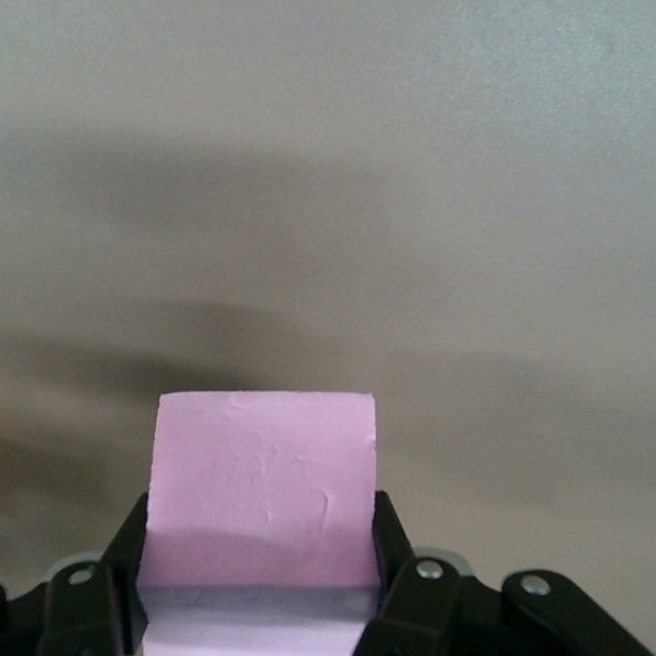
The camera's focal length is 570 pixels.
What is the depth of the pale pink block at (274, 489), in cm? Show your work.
Actual span ≈ 5.4 cm
Edge pixels: (150, 489), (373, 489)
Span in the image = 373 − 150 = 223 px
Depth = focal length × actual span / span in the image = 570 × 5.4 / 223 = 13.8 cm
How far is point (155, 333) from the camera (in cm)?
30.0
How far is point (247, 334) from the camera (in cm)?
29.4
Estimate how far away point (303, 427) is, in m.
0.144
